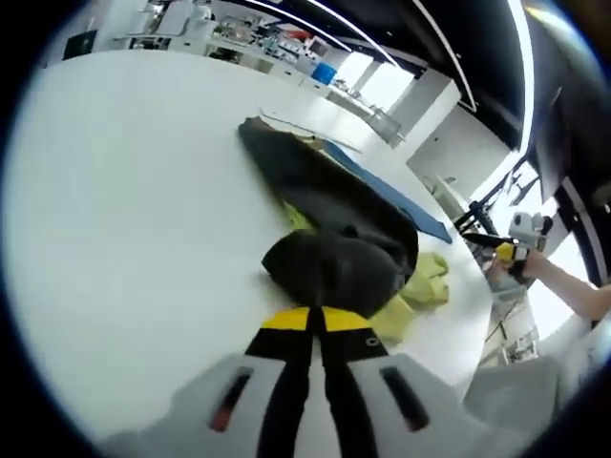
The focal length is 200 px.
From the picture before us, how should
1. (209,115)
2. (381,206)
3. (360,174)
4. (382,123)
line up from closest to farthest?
(381,206)
(209,115)
(360,174)
(382,123)

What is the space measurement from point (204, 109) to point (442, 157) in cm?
530.6

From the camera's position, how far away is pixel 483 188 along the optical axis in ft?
10.931

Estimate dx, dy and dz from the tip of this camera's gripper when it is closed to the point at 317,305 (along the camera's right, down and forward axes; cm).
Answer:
(0.5, 0.5, 0.1)

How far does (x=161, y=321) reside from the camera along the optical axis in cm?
8.2

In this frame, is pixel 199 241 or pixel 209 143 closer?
pixel 199 241

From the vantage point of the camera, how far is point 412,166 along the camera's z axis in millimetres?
4693

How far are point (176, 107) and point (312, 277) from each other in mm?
313

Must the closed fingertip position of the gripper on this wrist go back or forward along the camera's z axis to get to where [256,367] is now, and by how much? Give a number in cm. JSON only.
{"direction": "back", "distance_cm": 6.7}

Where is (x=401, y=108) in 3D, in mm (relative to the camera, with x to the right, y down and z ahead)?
(2006, -2616, 3748)

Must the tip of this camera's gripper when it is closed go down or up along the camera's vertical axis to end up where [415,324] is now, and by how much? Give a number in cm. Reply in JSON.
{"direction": "down", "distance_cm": 6.9}

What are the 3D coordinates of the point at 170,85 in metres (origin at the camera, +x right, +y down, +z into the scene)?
(-0.289, -0.276, 0.253)

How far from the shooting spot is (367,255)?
0.456 feet

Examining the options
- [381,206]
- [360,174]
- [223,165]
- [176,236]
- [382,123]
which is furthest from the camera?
[382,123]

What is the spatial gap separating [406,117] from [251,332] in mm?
4776

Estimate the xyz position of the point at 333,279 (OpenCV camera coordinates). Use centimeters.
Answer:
(1.3, 3.7, 12.9)

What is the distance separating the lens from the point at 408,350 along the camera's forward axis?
160mm

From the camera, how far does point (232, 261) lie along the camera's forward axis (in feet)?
0.446

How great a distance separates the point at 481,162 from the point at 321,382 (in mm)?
5280

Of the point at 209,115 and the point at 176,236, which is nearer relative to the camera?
the point at 176,236

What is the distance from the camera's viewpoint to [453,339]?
0.683ft

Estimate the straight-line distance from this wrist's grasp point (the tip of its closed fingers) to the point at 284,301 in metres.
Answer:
0.023

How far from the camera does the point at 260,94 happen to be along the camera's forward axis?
43.0cm

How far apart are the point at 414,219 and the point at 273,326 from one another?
0.393m

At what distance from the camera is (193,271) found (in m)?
0.115

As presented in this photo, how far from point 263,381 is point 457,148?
17.880 ft

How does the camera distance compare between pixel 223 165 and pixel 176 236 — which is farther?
pixel 223 165
